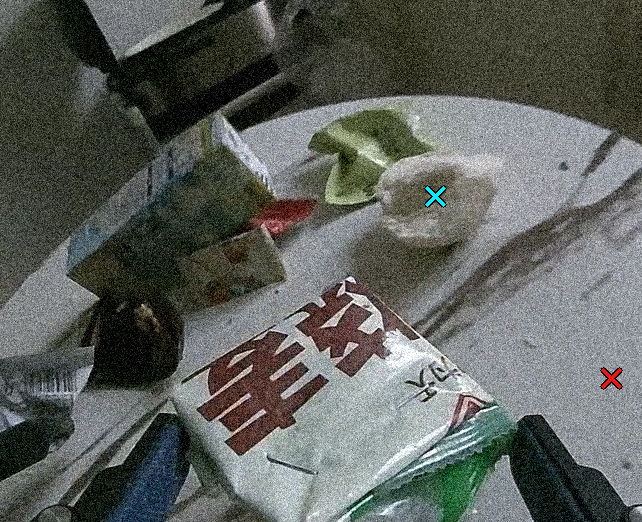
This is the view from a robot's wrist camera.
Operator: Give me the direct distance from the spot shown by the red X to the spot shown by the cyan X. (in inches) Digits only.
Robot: 4.2
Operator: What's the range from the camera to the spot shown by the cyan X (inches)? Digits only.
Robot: 7.9
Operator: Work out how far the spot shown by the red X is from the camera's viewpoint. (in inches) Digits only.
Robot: 5.6
